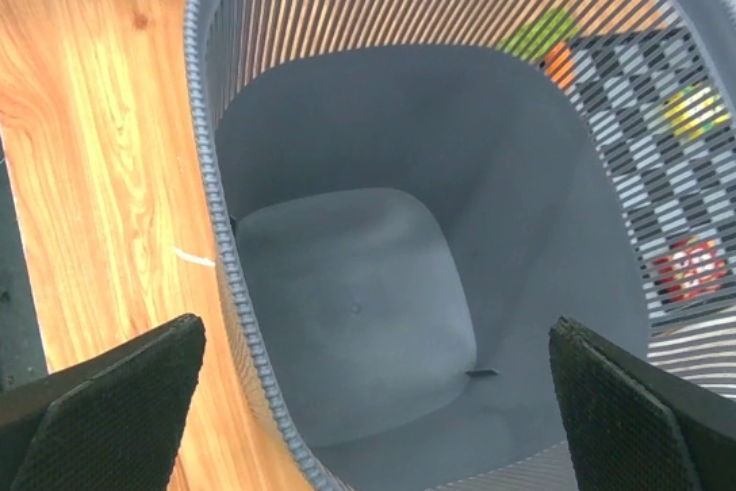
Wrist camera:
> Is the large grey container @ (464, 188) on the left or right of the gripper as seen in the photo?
right
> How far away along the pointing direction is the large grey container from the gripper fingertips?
25.8cm
